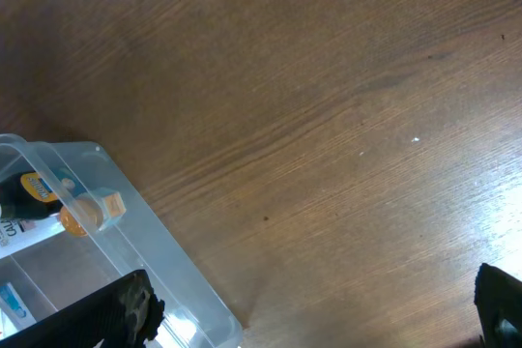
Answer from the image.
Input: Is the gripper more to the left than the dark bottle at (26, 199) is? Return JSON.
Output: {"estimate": false}
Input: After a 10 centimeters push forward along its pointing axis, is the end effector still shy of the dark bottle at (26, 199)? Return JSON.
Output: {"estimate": true}
